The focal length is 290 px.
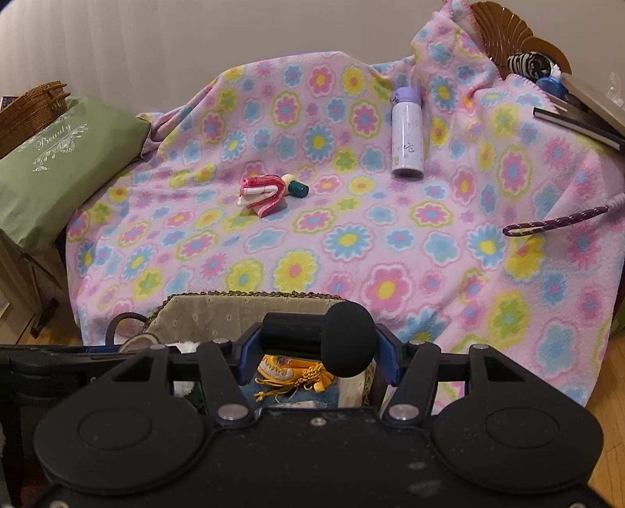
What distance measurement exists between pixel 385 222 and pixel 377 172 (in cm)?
18.4

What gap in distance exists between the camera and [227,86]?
54.2 cm

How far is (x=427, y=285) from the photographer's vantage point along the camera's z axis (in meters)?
0.314

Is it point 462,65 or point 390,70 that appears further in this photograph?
point 390,70

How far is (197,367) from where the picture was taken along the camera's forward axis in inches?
3.37

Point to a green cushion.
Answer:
(59, 164)

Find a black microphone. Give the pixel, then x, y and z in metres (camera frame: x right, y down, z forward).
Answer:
(340, 338), at (0.008, 0.033, 0.117)

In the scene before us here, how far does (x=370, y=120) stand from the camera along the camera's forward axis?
541mm

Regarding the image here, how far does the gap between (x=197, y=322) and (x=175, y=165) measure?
1.482 ft

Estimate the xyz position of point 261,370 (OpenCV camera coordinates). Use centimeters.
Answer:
(-5.6, 10.6, 26.0)

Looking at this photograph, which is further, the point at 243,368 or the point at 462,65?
the point at 462,65

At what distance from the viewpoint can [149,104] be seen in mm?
613

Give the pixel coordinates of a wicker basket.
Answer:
(29, 108)

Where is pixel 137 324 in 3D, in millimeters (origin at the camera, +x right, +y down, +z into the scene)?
(-259, 94, 350)

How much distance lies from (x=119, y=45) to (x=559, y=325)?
1.057m

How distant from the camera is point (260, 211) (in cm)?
47.8

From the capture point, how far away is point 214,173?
1.926 ft

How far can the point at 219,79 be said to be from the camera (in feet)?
1.767

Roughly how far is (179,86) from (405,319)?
732 mm

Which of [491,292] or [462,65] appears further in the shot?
[462,65]
